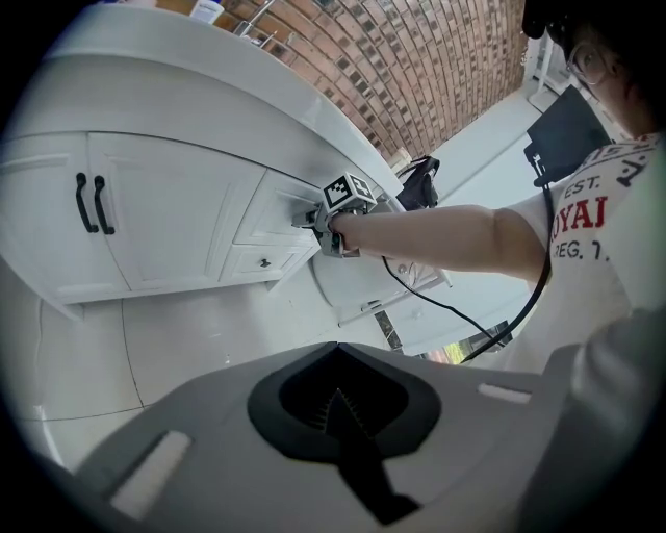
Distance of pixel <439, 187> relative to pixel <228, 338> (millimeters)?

1783 mm

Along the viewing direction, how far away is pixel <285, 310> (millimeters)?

852 mm

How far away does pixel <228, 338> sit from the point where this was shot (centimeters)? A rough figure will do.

57 cm

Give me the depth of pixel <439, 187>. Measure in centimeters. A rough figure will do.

114 cm

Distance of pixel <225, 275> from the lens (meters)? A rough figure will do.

0.48 m

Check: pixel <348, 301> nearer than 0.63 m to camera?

No

